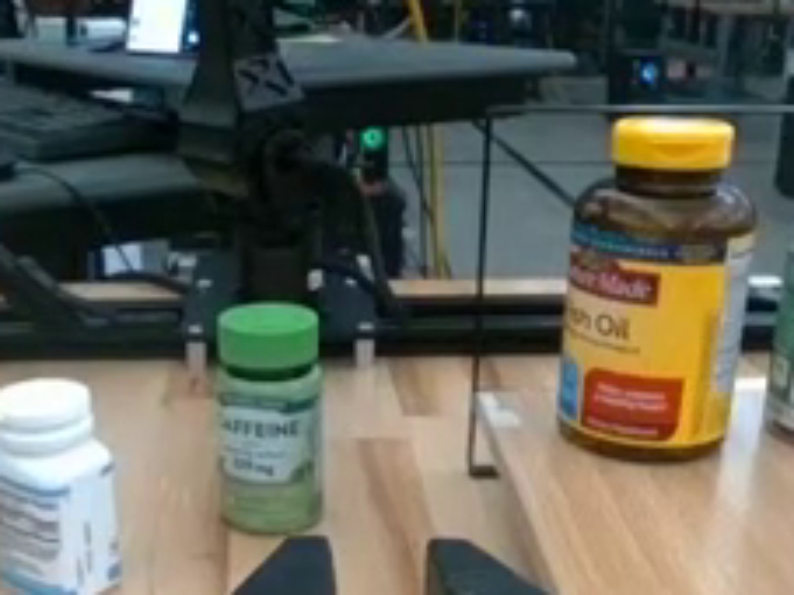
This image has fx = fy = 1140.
what is distance of the bottle at x=659, y=218 to the camera
A) 0.312m B) 0.444m
B
Test: the bottle at x=659, y=218 width greater than 0.1m?
A) Yes B) No
B
how long the bottle at x=659, y=218 is?
A) 0.194m B) 0.275m C) 0.097m D) 0.137m
D
